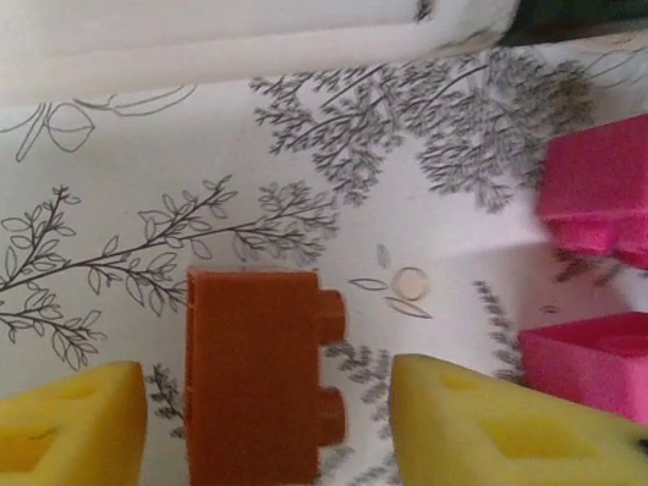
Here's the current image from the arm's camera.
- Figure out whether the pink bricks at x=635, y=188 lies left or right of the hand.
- Right.
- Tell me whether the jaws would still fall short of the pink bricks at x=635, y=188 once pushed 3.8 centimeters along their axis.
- No.
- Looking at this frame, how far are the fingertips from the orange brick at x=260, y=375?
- 0.011 meters.
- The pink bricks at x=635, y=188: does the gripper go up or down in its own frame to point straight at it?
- Up.
